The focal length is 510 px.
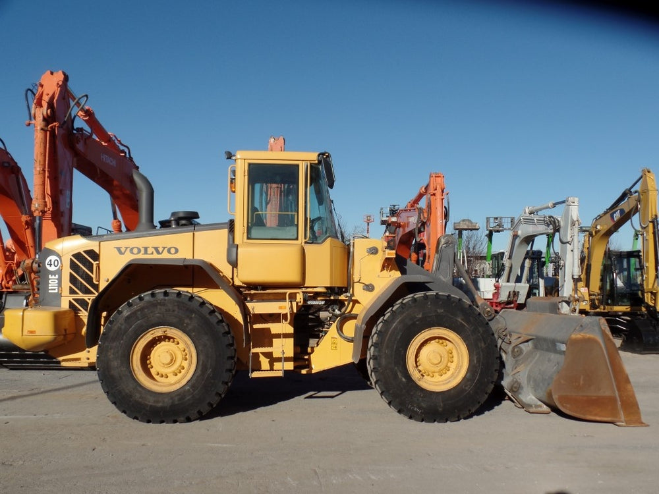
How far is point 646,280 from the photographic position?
1137 cm

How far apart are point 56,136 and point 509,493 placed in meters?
7.15

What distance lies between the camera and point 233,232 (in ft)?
18.2

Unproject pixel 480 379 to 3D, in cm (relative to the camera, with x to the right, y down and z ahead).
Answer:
(150, 131, 509)

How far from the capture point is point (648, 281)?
11312 millimetres

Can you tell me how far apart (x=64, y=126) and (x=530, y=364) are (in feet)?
22.8

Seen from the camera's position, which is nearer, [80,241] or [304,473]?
[304,473]

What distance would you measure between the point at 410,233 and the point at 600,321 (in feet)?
13.9

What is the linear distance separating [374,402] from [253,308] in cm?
178

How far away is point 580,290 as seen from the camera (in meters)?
12.2

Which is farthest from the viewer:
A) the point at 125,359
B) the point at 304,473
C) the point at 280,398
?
the point at 280,398

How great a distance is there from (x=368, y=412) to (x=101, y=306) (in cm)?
307

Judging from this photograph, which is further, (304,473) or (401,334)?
(401,334)

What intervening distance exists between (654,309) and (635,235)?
8.66ft

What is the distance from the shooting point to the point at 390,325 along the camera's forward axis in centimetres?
515

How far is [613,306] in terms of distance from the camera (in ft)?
40.5

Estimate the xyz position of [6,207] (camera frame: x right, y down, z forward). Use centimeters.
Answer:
(-572, -71, 912)

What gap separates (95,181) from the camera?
8391 mm

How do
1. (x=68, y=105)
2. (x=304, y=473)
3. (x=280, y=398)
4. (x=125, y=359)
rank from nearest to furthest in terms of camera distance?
(x=304, y=473) → (x=125, y=359) → (x=280, y=398) → (x=68, y=105)

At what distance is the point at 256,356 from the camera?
538cm

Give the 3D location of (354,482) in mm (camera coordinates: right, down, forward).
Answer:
(174, 1655, 3611)

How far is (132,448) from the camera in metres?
4.27

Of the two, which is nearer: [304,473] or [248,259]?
[304,473]
